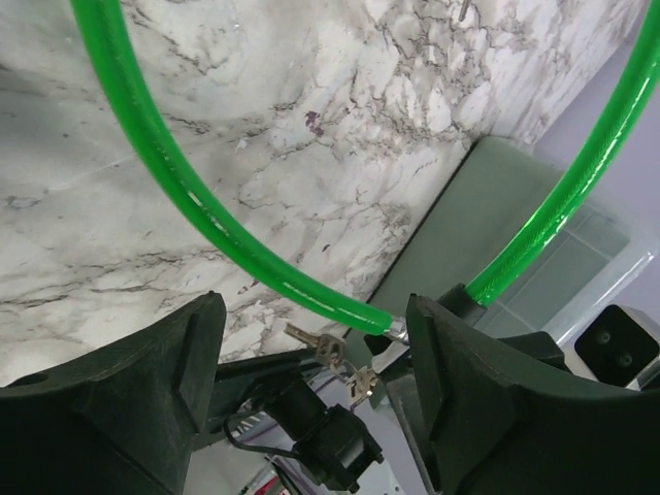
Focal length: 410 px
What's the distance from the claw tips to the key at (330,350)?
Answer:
0.070m.
